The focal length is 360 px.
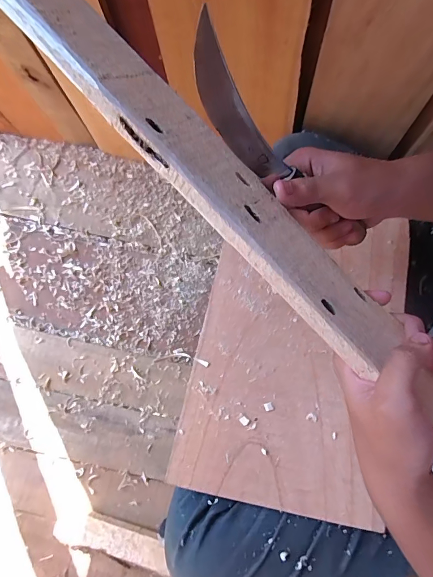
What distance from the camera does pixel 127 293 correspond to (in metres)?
0.632

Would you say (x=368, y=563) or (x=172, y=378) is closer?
(x=368, y=563)

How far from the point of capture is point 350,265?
383 millimetres

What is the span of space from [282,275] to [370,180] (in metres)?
0.110

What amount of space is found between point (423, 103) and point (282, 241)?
303mm

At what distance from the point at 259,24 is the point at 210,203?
0.247 meters

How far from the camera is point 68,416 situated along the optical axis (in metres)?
0.595

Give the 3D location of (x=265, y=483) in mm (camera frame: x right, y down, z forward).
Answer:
(48, 183, 334)

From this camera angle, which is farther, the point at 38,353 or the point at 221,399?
the point at 38,353

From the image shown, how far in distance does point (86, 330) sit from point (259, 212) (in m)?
0.468

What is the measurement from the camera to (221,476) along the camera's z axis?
1.116ft

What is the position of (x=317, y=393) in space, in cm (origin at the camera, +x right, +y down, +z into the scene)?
(10.2, 10.5, 35.0)

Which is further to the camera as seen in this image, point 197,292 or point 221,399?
point 197,292

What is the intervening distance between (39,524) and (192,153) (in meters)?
0.595

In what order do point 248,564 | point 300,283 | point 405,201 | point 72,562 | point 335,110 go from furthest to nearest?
point 72,562
point 335,110
point 248,564
point 405,201
point 300,283

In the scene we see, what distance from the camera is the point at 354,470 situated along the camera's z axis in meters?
0.327

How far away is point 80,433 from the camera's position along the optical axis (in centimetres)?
58.7

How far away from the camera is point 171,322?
0.613m

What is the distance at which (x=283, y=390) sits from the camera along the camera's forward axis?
1.166ft

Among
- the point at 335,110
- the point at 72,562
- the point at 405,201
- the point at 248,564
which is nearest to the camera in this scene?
the point at 405,201

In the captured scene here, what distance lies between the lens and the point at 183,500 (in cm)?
37.2

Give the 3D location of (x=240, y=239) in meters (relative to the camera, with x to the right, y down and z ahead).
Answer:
(0.016, -0.030, 0.226)

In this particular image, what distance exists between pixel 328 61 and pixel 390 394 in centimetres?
34.8
